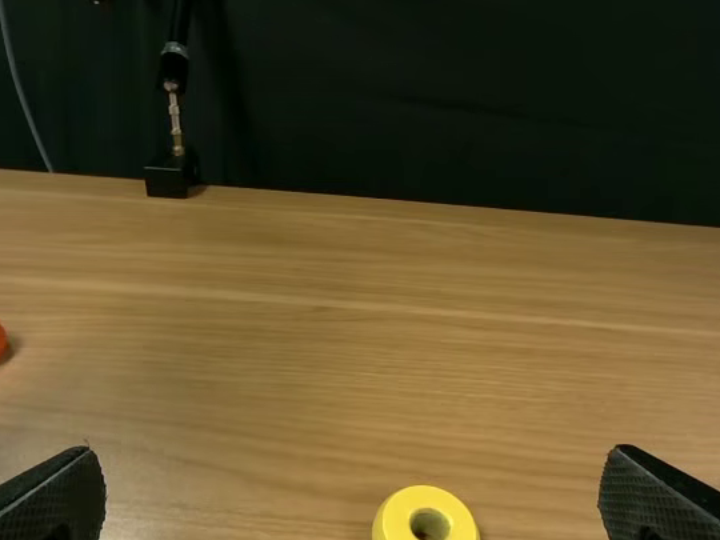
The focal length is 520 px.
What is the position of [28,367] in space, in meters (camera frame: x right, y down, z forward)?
(-0.216, 0.063, 0.328)

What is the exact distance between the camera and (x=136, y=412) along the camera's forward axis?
0.993 ft

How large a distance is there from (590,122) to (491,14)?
180 millimetres

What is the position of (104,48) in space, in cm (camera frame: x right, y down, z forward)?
(-32.3, -28.0, 65.0)

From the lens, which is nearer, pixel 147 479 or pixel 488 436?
pixel 147 479

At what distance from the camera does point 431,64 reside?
641 mm

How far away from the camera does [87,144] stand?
0.714m

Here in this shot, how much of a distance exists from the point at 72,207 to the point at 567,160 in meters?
0.591

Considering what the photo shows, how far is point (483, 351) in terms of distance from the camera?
38.0 centimetres

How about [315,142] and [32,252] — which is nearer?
[32,252]

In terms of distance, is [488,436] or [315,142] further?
[315,142]

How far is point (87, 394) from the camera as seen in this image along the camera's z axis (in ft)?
1.022

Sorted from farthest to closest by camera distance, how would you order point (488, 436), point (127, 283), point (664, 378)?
point (127, 283), point (664, 378), point (488, 436)

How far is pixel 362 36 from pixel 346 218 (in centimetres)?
23.9

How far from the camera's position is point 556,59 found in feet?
2.045

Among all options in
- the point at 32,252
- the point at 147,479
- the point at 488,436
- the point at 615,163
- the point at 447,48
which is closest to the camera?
the point at 147,479

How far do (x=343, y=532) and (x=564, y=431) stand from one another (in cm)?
15.3

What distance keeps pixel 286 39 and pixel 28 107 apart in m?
0.371

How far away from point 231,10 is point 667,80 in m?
0.529

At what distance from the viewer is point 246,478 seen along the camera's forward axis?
0.269 m

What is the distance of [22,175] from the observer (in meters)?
0.608

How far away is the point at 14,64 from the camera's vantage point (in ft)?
2.201

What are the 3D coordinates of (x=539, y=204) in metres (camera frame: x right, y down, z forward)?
(0.241, -0.088, 0.705)
